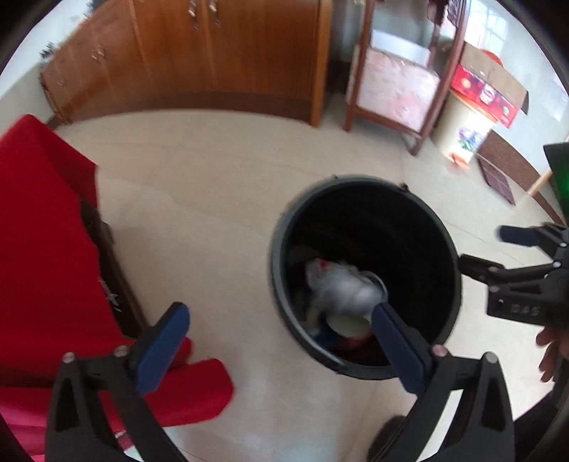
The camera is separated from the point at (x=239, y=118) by 30.2 in.
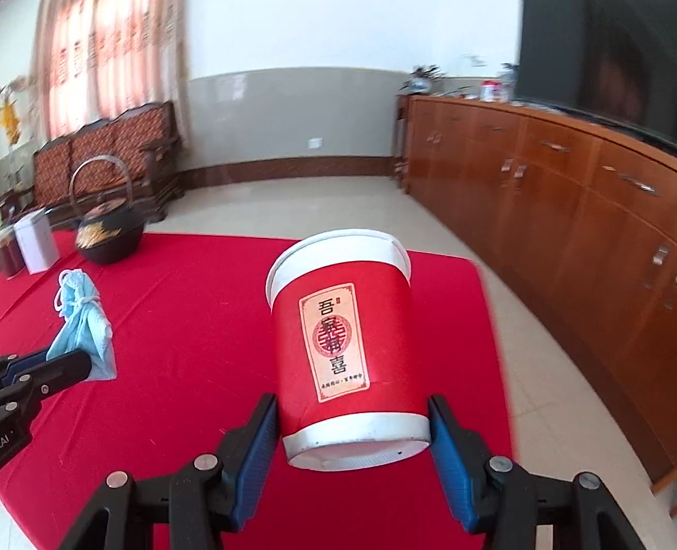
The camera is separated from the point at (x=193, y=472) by 2.6 in.
